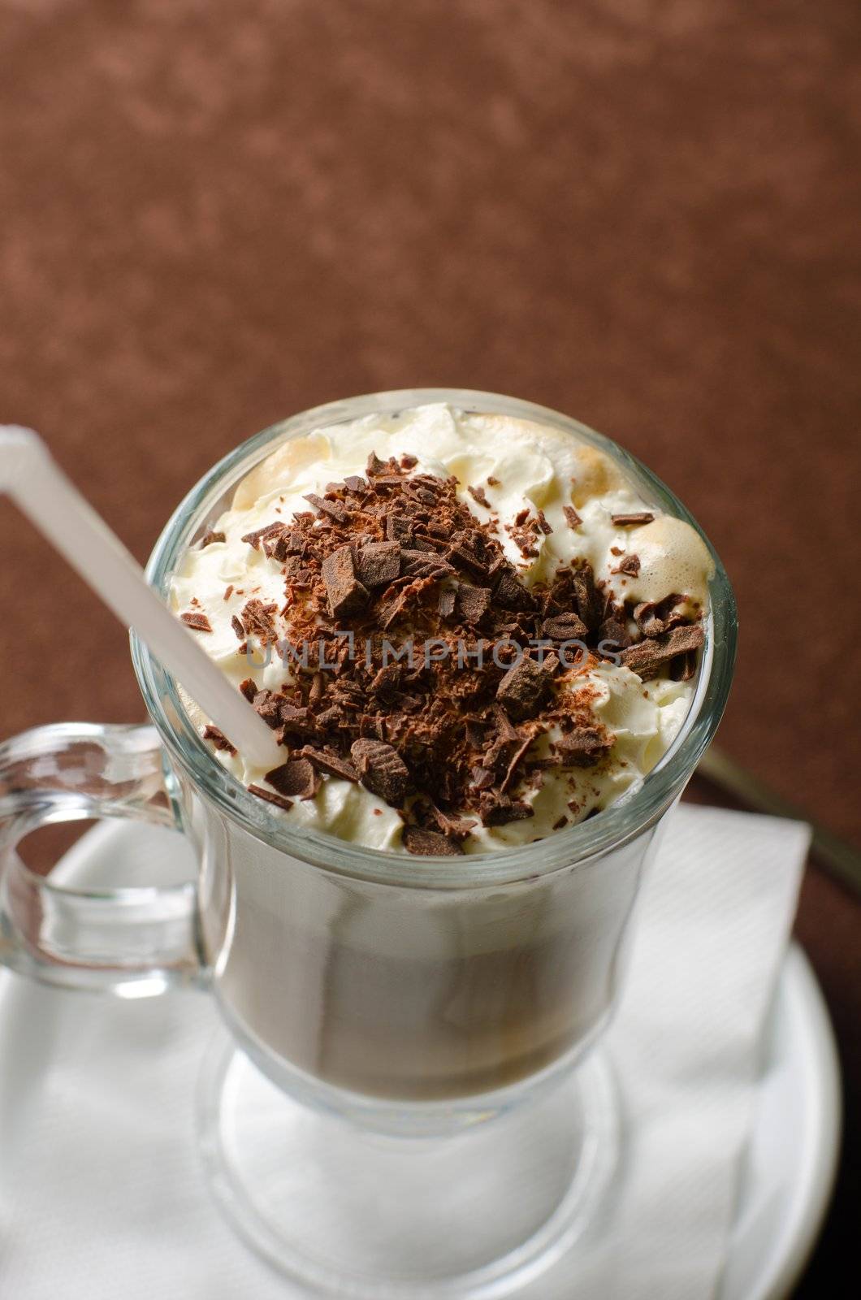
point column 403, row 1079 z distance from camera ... 11.9 inches.
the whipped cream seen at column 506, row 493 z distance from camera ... 11.2 inches.
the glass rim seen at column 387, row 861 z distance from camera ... 10.0 inches.
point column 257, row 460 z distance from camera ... 11.6 inches.
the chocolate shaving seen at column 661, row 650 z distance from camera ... 10.8 inches.
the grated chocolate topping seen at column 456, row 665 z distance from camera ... 10.6 inches.
